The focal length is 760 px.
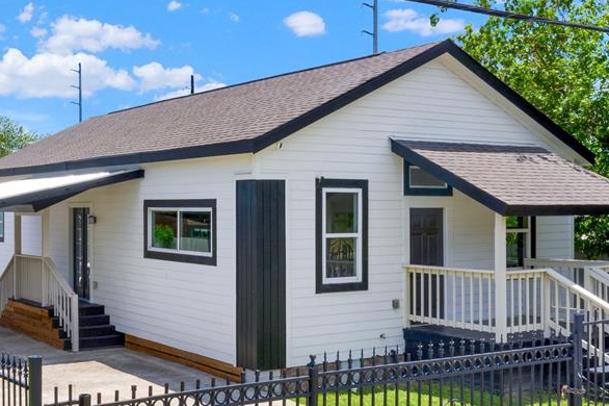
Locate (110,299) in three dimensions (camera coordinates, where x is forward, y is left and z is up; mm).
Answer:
(14977, 3922, -1951)

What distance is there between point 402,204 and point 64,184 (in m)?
6.15

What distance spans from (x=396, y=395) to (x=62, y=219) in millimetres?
12904

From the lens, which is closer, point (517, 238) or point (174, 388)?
point (174, 388)

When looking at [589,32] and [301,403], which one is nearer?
[301,403]

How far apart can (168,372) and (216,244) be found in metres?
2.22

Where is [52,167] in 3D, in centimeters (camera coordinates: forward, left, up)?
(1781, 611, 87)

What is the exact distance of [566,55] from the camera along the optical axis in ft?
72.3

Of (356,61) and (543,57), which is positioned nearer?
(356,61)

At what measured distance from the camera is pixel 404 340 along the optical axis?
42.2 feet

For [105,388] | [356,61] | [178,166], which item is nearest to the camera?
[105,388]

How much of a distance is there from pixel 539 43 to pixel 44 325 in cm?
1579

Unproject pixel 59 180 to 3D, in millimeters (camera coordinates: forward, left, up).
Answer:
(15349, 5106, 470)

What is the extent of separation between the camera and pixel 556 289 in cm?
1177

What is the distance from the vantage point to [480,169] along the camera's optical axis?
12.7m

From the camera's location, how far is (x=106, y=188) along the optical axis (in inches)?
602

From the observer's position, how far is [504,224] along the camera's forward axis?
1176 cm

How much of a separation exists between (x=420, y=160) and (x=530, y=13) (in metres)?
13.3

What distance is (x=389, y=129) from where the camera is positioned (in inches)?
510

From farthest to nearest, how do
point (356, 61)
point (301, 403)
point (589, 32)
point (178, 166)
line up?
point (589, 32) > point (356, 61) > point (178, 166) > point (301, 403)

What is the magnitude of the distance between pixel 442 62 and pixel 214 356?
6502 millimetres

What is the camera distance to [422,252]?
44.2 feet

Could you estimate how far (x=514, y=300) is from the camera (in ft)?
43.0
